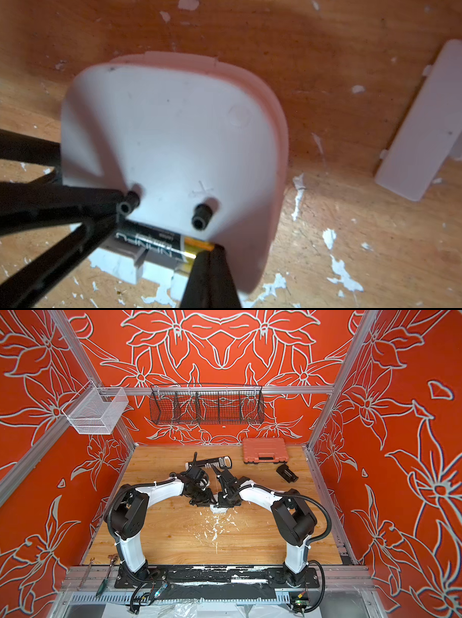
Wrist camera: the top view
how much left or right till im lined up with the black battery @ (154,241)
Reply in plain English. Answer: Close to 2.4 centimetres to the left.
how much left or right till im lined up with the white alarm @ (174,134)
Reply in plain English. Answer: Close to 1.4 centimetres to the left.
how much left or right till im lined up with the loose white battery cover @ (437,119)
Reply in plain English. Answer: Close to 8.8 centimetres to the right.
